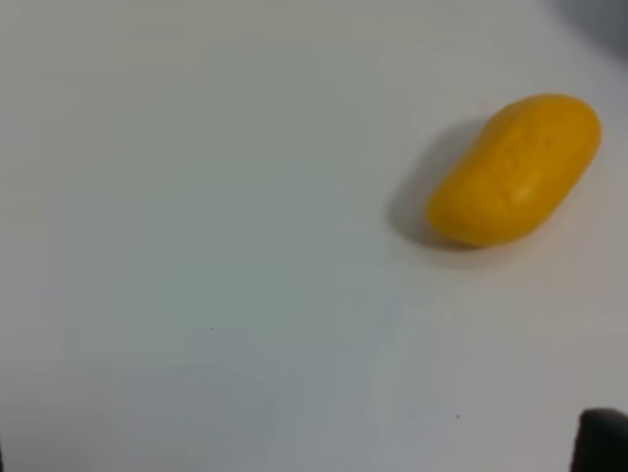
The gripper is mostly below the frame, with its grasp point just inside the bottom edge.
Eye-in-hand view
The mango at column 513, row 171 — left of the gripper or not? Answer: No.
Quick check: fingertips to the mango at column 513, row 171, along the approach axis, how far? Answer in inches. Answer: 10.8 in.
